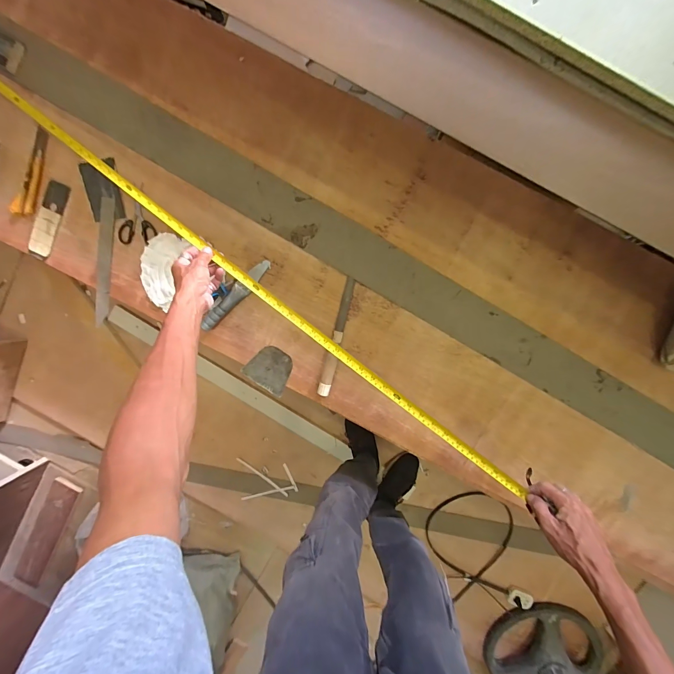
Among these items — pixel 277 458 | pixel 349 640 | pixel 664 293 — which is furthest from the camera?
pixel 277 458

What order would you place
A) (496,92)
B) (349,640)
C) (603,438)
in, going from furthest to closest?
1. (603,438)
2. (349,640)
3. (496,92)

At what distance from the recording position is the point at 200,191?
0.691 metres

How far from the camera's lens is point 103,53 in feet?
2.208

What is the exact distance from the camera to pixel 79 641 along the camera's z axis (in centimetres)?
16.1

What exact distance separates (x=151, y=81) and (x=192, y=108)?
101 millimetres

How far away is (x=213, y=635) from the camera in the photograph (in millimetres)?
1126

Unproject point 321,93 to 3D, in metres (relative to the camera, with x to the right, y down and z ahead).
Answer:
(-0.031, -0.491, 0.645)

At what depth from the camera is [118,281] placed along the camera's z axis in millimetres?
731

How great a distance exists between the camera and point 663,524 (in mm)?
739

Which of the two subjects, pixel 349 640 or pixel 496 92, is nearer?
pixel 496 92

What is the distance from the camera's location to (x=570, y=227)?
0.652 meters

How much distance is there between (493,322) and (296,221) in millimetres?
478

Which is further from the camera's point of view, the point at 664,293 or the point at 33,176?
the point at 33,176

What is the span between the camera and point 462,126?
420 mm

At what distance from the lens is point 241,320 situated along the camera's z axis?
72.5 cm

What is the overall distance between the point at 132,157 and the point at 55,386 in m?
1.021

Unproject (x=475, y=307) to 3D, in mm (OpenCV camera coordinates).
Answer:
(299, -64, 693)

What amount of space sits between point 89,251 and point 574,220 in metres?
1.041

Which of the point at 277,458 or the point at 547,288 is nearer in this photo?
the point at 547,288

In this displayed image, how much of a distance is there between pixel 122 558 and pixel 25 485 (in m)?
1.510

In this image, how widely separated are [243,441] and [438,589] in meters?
0.764

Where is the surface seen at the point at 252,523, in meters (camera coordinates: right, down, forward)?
(-0.316, 0.696, 1.192)
